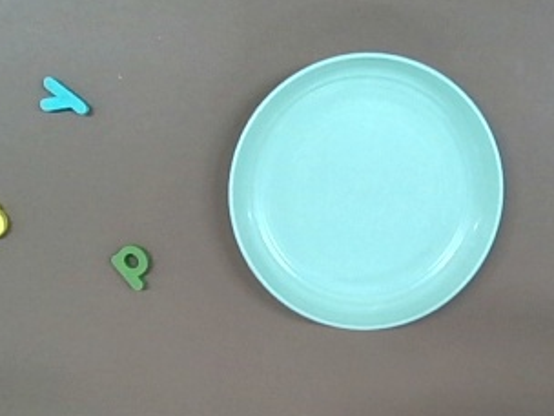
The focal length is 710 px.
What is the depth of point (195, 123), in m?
0.517
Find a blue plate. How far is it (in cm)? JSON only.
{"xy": [367, 168], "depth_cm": 52.4}
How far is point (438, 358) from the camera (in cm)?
56.8
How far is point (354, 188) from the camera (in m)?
0.527
